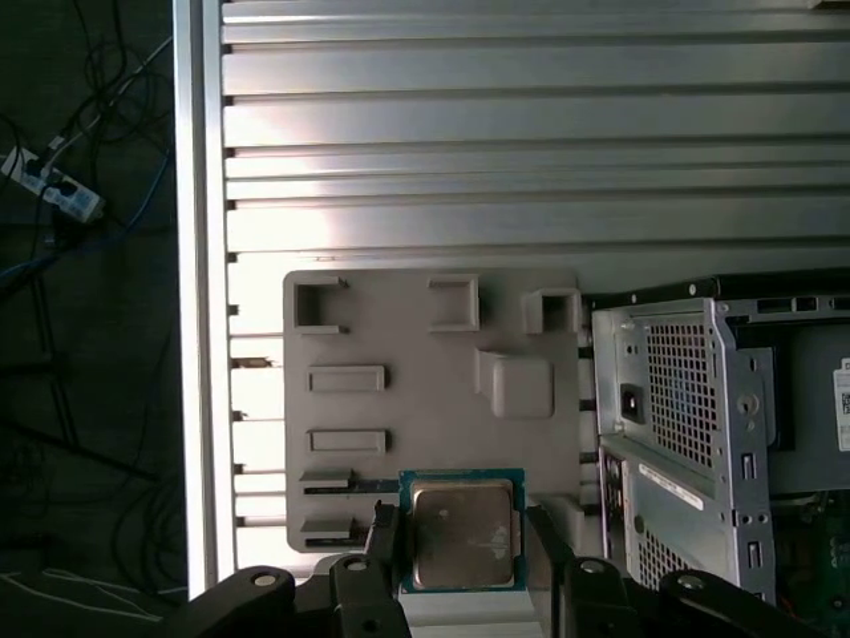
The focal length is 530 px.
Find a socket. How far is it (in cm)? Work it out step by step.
Position in the image: (75, 200)
Edges: (44, 201), (62, 173)
Size in the image = √((62 - 44)² + (201 - 173)²) = 33 px
Real size ≈ 7.5 cm
Distance from the camera = focal length · real size / size in the image = 530 · 7.5 / 33 = 120.5 cm
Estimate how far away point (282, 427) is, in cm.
39.5
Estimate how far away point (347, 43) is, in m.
0.396
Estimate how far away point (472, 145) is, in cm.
39.7
